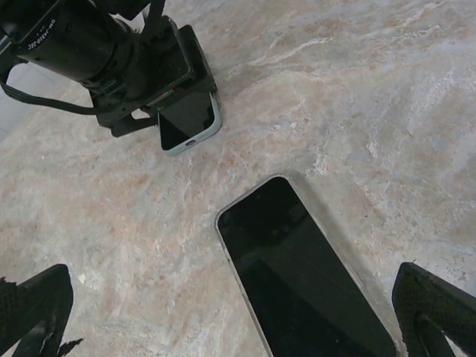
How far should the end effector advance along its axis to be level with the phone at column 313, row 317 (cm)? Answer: 7.7 centimetres
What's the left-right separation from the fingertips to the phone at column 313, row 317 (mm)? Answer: right 52 millimetres
